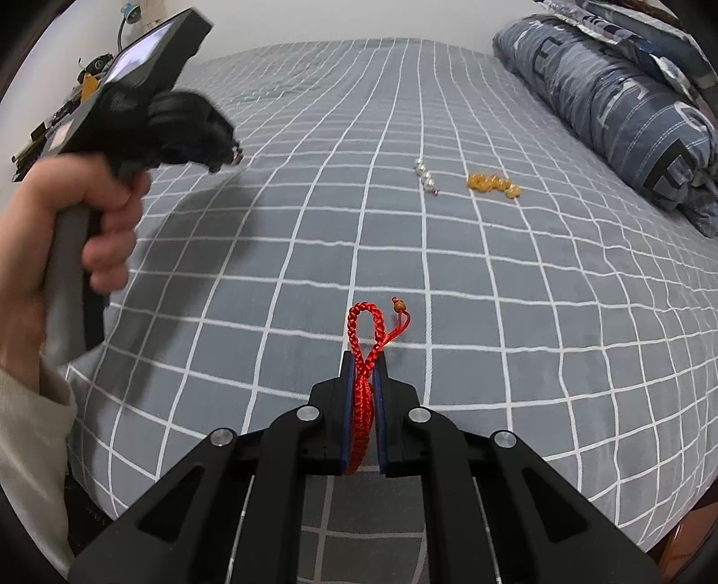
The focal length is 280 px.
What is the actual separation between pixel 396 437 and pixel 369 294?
0.371 ft

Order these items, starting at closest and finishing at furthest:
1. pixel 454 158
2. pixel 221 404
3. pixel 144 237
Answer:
pixel 221 404, pixel 144 237, pixel 454 158

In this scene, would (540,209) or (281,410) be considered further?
(540,209)

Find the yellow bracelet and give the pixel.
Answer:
(492, 184)

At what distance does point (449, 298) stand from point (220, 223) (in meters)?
0.20

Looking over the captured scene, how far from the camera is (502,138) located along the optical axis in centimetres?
33.0

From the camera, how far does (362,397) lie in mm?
101

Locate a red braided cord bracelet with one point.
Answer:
(365,328)

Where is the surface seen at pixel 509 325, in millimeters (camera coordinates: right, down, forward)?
(93, 22, 161)

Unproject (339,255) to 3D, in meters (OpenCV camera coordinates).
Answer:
(-0.019, -0.026, 0.190)

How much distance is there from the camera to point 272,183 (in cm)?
24.3

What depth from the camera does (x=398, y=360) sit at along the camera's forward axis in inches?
5.93

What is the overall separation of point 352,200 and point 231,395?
0.17 meters

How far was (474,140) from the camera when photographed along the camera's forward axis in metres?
0.32

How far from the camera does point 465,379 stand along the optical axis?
0.14 meters

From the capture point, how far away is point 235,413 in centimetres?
12.8

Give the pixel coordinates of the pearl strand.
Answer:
[425, 176]

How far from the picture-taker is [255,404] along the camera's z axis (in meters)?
0.13

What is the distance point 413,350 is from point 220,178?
267mm

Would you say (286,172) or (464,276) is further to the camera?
(286,172)
